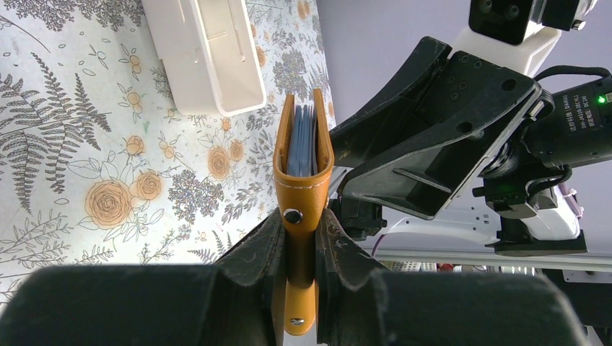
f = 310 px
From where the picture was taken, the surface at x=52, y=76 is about 23 centimetres away.
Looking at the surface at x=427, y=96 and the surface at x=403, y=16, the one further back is the surface at x=403, y=16.
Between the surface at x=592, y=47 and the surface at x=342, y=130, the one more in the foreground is the surface at x=342, y=130.
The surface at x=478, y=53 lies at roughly 20 centimetres from the camera.
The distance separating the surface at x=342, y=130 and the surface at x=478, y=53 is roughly 11 centimetres.
